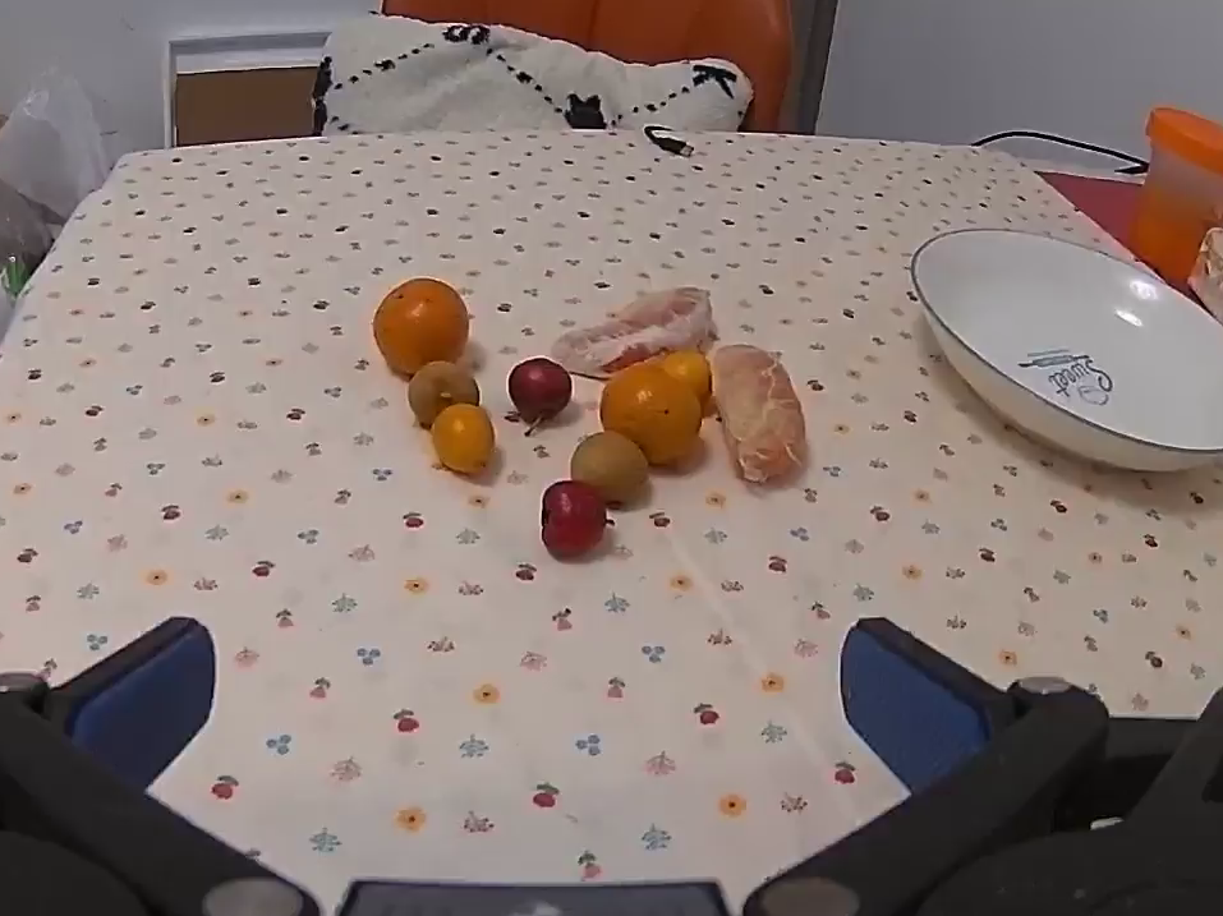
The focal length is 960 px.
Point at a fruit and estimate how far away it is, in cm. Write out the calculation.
Position in the image: (417, 323)
Edge pixels: (374, 340), (466, 308)
Apparent size = √((466 - 374)² + (340 - 308)²) = 97 px
Actual size ≈ 4.0 cm
Distance = focal length · actual size / apparent size = 960 · 4.0 / 97 = 39.6 cm
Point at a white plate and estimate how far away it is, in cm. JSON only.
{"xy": [1070, 340], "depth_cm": 46.1}
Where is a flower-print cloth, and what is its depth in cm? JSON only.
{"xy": [191, 427], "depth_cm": 36.5}
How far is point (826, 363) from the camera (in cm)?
43.2
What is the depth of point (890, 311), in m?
0.479
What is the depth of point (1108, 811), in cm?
8.0
